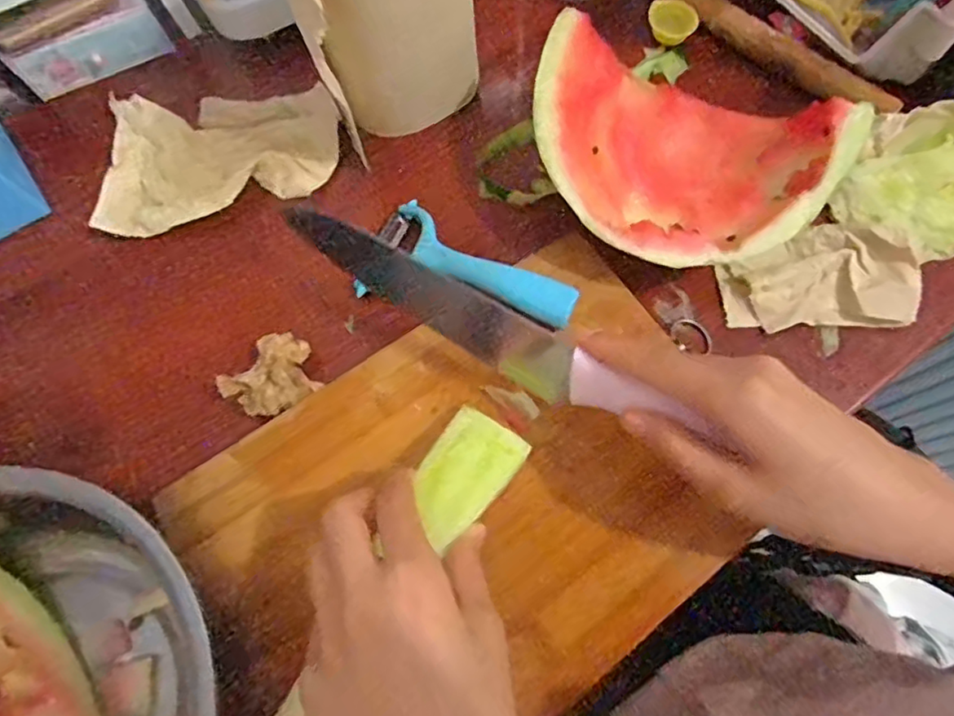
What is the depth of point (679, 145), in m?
0.341
